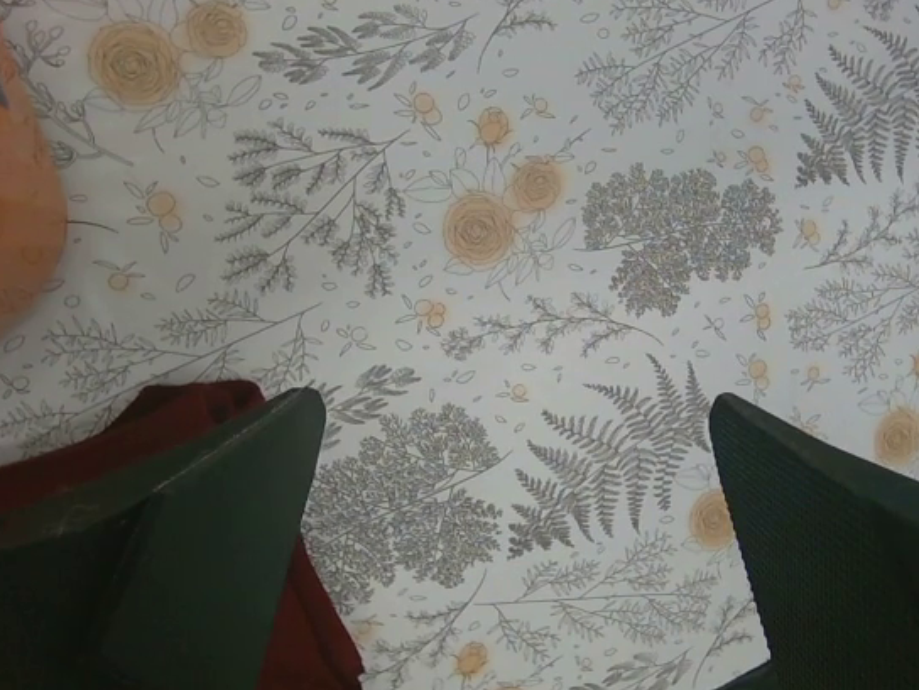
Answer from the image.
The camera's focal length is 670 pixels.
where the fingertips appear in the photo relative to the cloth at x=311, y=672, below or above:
above
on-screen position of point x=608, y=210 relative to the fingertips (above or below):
above
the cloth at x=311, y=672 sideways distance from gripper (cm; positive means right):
-10.6
